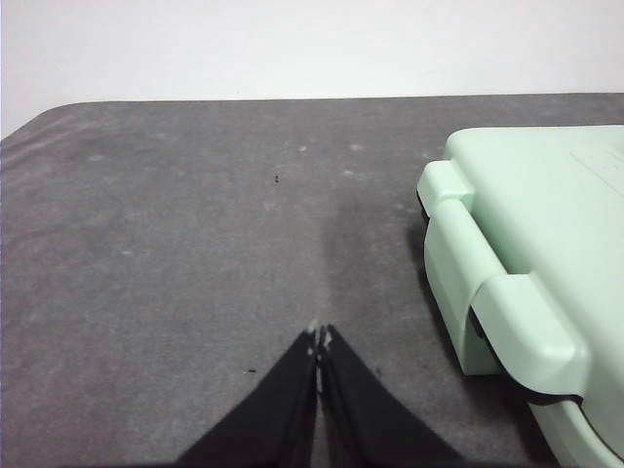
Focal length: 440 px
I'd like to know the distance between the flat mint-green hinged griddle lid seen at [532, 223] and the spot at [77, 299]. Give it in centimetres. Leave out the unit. 28.8
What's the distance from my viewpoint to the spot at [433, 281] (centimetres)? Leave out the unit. 28.1
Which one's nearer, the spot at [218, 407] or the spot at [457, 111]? spot at [218, 407]
